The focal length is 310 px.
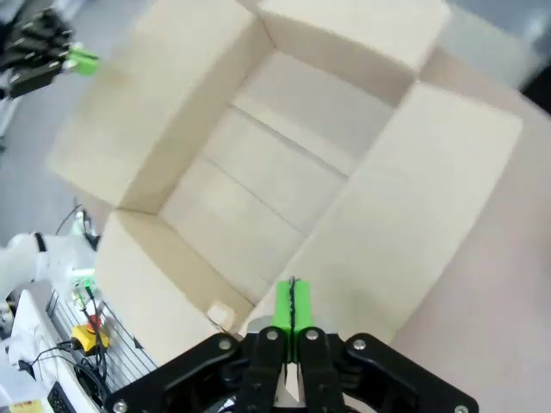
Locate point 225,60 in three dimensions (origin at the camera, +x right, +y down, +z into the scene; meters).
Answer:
(-0.071, -0.217, 0.402)

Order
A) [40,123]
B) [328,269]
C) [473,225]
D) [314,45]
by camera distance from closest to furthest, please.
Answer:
[328,269], [473,225], [314,45], [40,123]

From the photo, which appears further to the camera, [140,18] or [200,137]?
[200,137]

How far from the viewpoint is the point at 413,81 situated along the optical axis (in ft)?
0.994

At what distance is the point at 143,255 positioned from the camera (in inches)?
14.42

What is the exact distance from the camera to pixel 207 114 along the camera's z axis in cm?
44.8

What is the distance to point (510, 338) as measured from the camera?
0.298 metres

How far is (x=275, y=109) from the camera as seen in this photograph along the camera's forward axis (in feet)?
1.474

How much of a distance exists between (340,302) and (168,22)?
0.399 meters

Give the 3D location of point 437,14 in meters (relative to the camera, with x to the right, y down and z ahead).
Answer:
(0.190, -0.232, 0.270)

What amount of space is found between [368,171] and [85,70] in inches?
12.83

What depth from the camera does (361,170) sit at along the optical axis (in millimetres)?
298

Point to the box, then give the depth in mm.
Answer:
(430, 190), 255 mm

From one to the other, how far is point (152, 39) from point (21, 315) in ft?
3.445

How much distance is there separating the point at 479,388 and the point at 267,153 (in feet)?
1.511

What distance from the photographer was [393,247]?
269mm

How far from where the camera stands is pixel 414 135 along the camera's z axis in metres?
0.281

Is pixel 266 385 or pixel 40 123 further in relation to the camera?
pixel 40 123
